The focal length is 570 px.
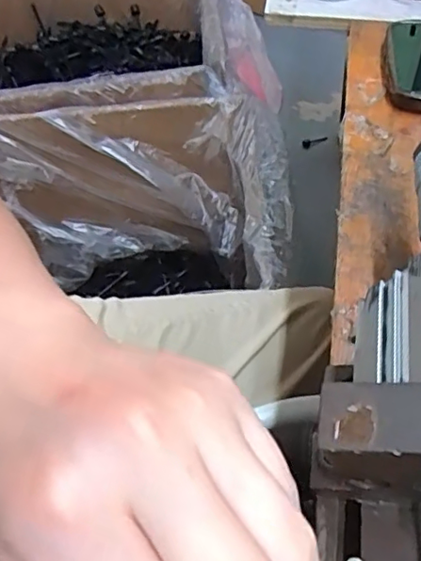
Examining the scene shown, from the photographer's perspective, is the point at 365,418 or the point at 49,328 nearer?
the point at 365,418

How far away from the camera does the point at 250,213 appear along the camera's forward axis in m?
0.638

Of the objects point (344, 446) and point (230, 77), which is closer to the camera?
point (344, 446)

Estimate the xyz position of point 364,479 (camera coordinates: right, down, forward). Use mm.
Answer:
(52, 66, 190)

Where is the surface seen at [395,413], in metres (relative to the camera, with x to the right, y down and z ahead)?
(0.052, 0.037, 0.154)

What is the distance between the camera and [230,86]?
795 millimetres

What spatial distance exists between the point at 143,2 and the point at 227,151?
1.438ft

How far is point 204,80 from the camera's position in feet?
2.607

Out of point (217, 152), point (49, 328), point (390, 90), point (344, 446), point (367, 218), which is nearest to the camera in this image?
point (344, 446)

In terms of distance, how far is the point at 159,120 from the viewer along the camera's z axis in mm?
763

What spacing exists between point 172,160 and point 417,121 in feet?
1.678

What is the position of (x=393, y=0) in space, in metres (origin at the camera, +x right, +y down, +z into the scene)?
(0.140, -0.215, 0.404)

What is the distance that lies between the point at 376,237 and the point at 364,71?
139 millimetres

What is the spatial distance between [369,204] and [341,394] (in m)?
0.170

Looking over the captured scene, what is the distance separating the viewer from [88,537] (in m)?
0.125

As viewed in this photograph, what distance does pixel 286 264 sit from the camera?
0.608m

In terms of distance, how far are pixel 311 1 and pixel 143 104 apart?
375 millimetres

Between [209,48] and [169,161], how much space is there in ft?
0.593

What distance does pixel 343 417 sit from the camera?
16.0 cm

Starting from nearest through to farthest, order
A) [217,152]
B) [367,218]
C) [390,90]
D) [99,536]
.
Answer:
[99,536] < [367,218] < [390,90] < [217,152]

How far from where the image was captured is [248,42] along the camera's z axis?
102.0 centimetres

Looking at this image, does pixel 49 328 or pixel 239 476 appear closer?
pixel 239 476

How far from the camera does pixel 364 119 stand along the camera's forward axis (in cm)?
34.0
